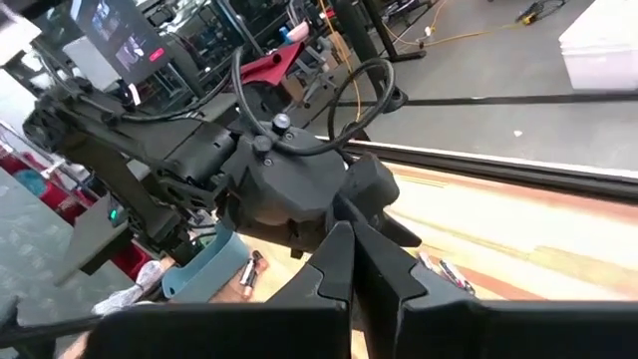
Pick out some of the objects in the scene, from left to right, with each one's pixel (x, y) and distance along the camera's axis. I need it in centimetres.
1. computer monitor: [118, 29], 101.4 cm
2. red cloth: [271, 69], 232.1 cm
3. white storage container: [599, 51], 149.9 cm

